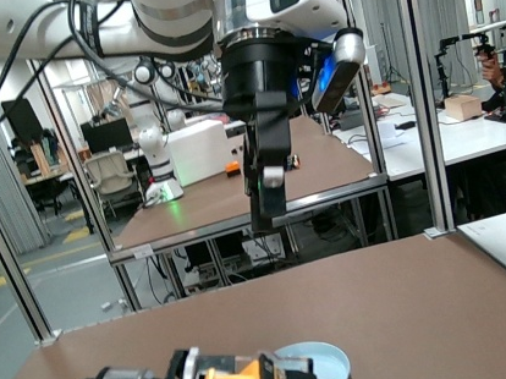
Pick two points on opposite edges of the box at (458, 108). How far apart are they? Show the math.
Physical size ≈ 19.1 cm
Edge pixels: (445, 108), (480, 108)
Apparent size = 480 - 445 = 35 px
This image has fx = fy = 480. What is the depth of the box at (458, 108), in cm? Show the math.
Distance = focal length * physical size / apparent size = 480 * 19.1 / 35 = 261.9 cm
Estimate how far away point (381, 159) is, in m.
1.892
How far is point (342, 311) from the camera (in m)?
1.040
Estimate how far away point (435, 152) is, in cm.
118.3
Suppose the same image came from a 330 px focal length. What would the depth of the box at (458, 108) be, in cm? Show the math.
Distance = focal length * physical size / apparent size = 330 * 19.1 / 35 = 180.1 cm
